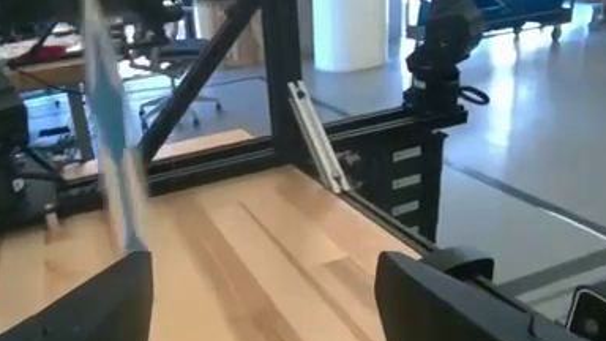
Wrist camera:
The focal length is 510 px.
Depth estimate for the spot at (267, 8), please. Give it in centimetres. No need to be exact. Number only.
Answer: 60
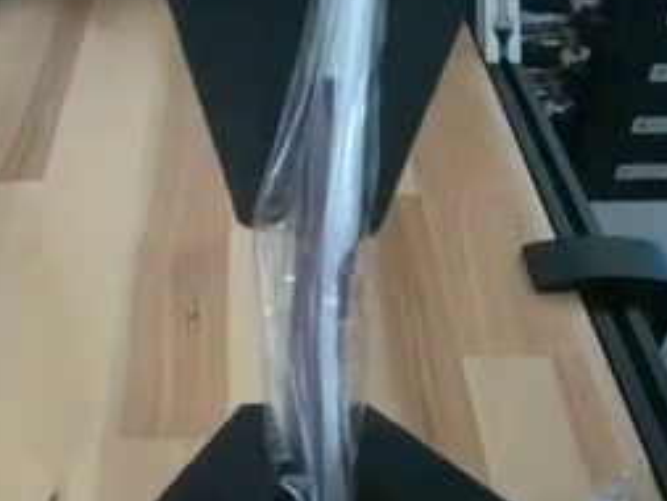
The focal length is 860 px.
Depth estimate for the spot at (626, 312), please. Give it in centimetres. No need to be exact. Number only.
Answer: 35
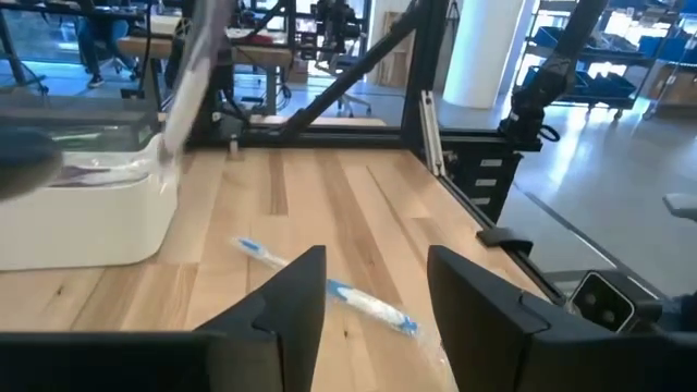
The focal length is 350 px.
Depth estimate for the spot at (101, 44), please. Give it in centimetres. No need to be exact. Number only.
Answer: 312
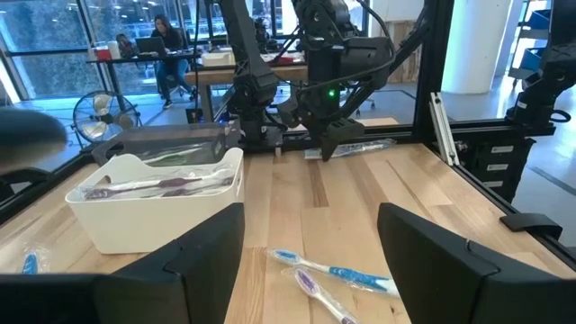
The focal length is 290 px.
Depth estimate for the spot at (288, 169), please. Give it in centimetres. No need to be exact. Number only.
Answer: 55
